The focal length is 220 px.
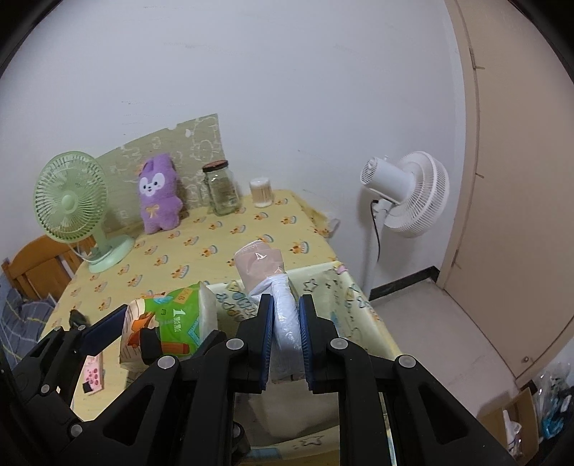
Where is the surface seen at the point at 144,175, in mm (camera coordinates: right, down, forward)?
(-412, -174, 533)

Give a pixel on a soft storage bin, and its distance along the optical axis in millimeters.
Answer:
(344, 297), 183 millimeters

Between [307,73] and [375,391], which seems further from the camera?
[307,73]

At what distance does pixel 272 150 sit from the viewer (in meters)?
0.651

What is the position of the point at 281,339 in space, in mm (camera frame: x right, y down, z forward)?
(-3, 51, 99)

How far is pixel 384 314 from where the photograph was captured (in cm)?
104.3

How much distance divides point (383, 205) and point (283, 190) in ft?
1.046

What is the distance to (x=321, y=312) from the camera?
0.226m

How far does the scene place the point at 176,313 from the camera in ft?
0.390

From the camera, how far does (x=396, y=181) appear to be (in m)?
0.577

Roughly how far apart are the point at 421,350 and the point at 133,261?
1199mm

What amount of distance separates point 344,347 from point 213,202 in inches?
22.00

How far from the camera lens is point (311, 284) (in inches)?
8.19

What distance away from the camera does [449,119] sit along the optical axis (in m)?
0.698

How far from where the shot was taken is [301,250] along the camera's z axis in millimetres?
402

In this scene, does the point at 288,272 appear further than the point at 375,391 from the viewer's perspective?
Yes

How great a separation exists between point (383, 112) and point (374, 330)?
0.773 meters
